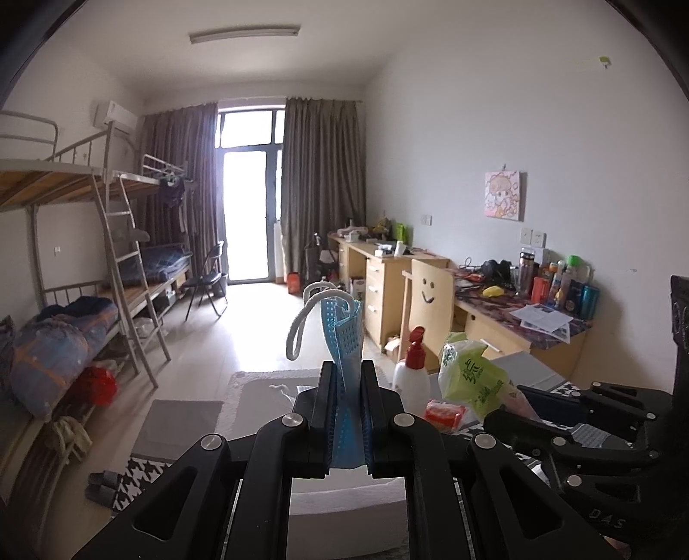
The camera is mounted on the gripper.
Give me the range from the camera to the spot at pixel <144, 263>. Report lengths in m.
Somewhere near 2.33 meters.
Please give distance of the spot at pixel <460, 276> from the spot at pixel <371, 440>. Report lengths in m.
Estimated: 1.36 meters.
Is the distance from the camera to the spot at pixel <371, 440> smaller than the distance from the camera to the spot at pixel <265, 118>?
yes
